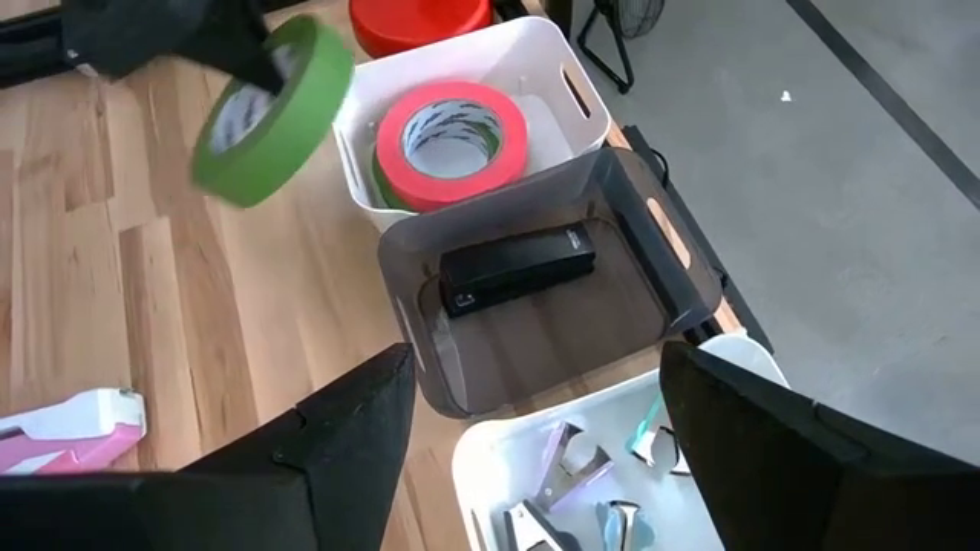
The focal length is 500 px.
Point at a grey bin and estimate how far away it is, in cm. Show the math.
Pixel: (509, 351)
Edges: (515, 183), (582, 372)
Apparent span = √((582 − 515)² + (372 − 183)²) = 201 px
Real span ≈ 14.9 cm
Distance = focal length × real span ÷ apparent span = 500 × 14.9 ÷ 201 = 37.1 cm
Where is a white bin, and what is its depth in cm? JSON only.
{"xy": [515, 55], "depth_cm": 43.0}
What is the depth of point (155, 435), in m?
0.363
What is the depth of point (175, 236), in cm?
43.1
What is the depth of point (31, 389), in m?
0.380
